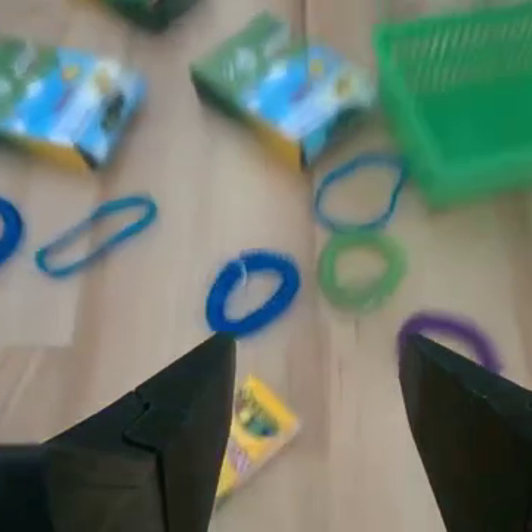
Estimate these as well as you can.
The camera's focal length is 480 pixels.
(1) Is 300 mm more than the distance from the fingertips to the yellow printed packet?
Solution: Yes.
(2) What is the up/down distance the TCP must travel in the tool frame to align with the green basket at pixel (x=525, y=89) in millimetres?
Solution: up 55
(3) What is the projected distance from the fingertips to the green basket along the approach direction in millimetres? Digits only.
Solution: 272
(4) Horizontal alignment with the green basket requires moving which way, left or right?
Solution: right
